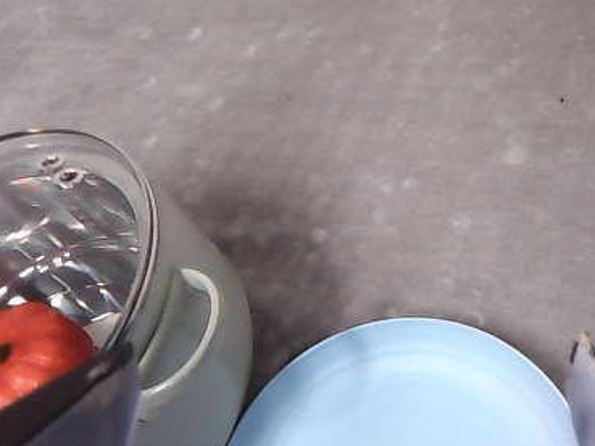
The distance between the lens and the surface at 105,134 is 673 mm.
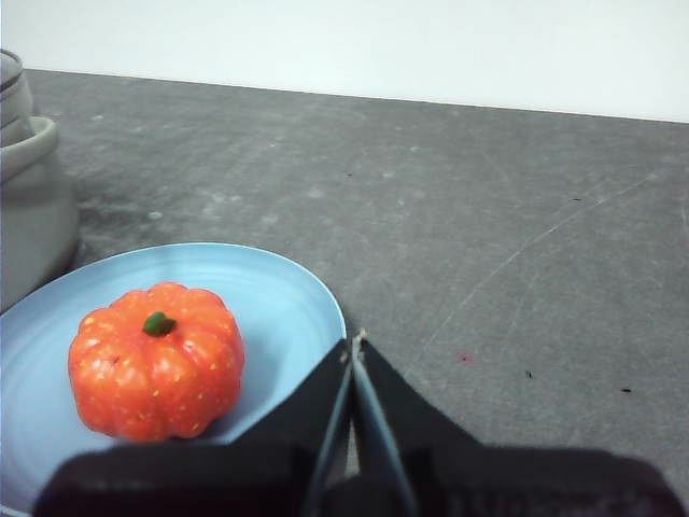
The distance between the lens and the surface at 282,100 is 727 mm.
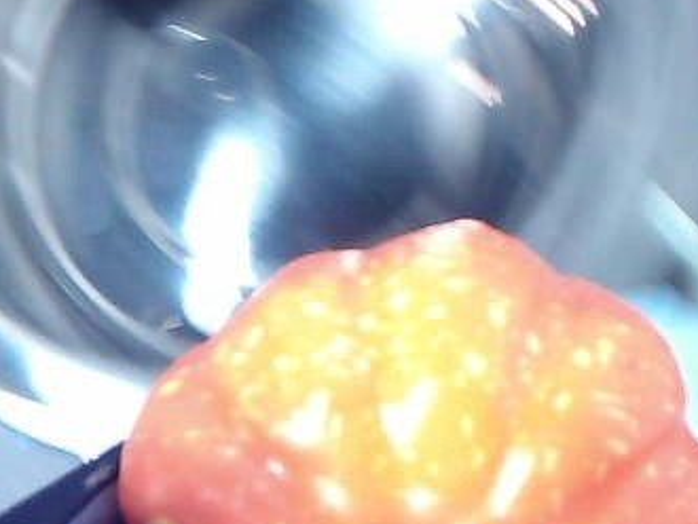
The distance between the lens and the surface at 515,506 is 97 mm.
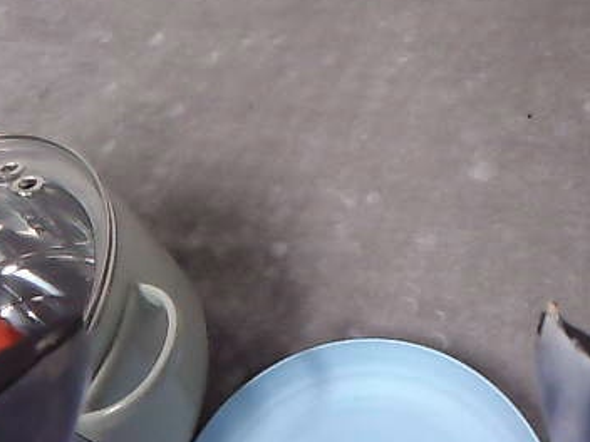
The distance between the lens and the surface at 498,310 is 437 mm.
